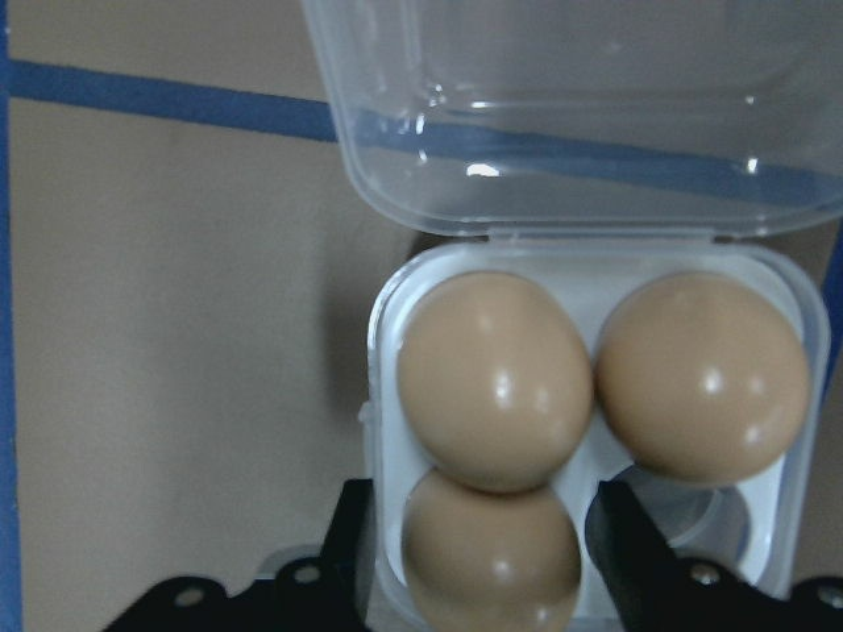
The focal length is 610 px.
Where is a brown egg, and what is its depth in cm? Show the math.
Position in the image: (704, 381)
Opposite edges: (669, 276), (736, 480)
Size in the image = sqrt((736 - 669)^2 + (480 - 276)^2) = 215 px
Physical size ≈ 4.5 cm
Distance from the camera = focal length * physical size / size in the image = 610 * 4.5 / 215 = 12.8 cm
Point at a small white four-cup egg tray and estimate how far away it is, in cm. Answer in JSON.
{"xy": [589, 277], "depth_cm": 14.5}
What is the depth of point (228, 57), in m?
0.165
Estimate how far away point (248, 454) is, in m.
0.191
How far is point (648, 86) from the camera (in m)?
0.158
